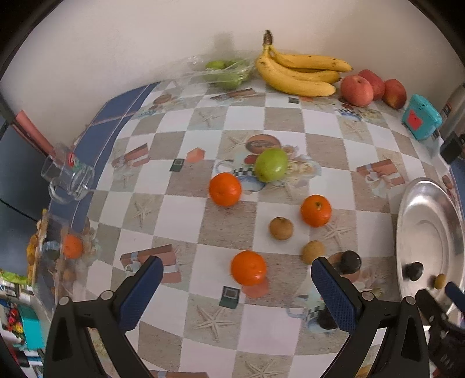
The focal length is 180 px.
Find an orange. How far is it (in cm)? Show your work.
Position in the image: (247, 264)
Edges: (230, 267), (266, 267)
Size in the image = 266 - 230 = 36 px
Actual size: about 3.6 cm
Distance from the camera = focal length * actual size / size in the image = 180 * 3.6 / 36 = 18.0 cm
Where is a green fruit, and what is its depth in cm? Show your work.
Position in the image: (270, 167)
Edges: (254, 165), (287, 165)
Size in the image = 287 - 254 = 33 px
Actual size: about 4.0 cm
Distance from the camera = focal length * actual size / size in the image = 180 * 4.0 / 33 = 21.8 cm
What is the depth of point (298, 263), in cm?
18.8
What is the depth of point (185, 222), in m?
0.227
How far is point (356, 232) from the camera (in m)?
0.188
